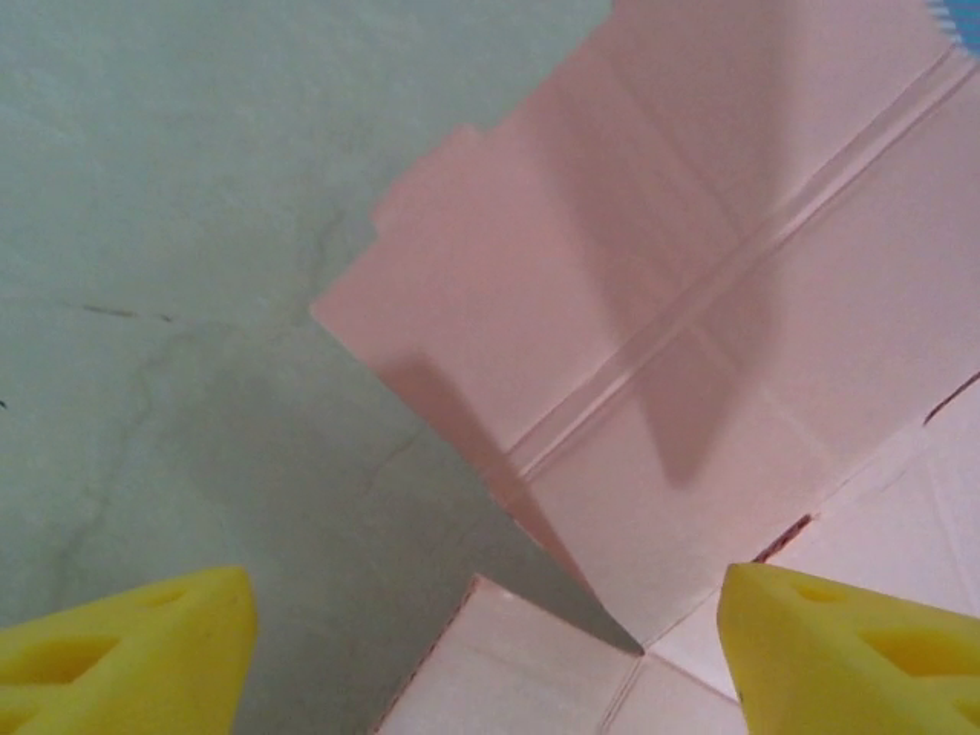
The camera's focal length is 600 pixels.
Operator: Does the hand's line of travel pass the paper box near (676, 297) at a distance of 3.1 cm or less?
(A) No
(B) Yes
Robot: A
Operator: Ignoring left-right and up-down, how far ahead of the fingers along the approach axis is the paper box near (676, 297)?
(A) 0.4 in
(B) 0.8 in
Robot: B
